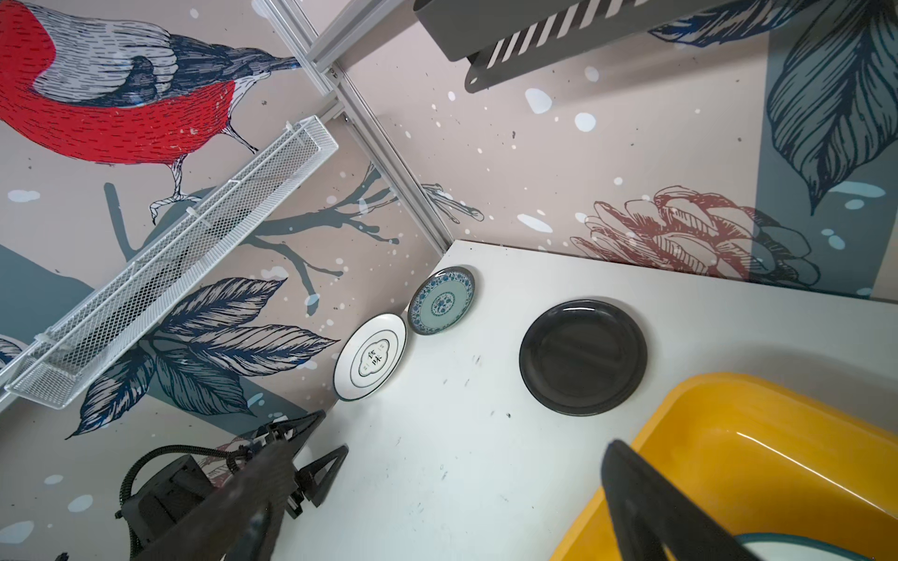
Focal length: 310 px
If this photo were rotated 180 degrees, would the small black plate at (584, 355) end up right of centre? no
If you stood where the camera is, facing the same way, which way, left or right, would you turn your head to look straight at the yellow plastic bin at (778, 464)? right
